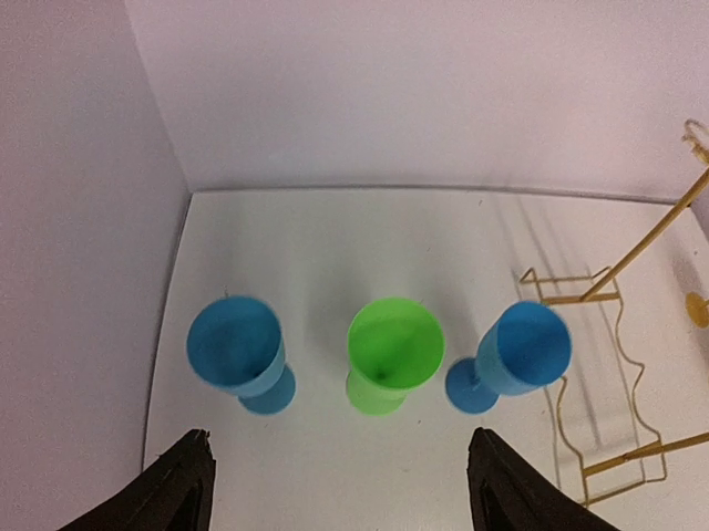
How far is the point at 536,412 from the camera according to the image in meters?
0.420

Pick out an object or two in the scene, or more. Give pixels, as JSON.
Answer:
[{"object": "outer blue wine glass", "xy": [235, 345]}, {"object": "green wine glass", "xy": [394, 343]}, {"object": "inner blue wine glass", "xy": [525, 347]}]

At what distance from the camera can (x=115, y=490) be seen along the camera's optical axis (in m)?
0.303

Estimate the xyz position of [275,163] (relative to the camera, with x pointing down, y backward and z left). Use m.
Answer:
(-0.154, -0.585, 0.110)

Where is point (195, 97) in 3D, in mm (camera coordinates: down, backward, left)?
(-226, -467, 208)

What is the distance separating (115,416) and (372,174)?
517 mm

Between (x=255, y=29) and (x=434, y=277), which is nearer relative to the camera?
(x=255, y=29)

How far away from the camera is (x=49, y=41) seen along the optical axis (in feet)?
0.726

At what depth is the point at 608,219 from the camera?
60.2 centimetres

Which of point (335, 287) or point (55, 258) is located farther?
point (335, 287)

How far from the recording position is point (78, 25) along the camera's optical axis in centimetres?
25.7

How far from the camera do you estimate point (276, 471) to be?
0.381 m

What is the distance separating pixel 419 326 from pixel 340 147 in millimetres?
340

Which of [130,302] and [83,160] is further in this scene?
[130,302]

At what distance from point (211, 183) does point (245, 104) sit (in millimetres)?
174

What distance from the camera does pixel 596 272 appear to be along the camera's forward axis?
1.760ft

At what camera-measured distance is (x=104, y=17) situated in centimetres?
29.7

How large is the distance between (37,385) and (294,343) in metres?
0.308
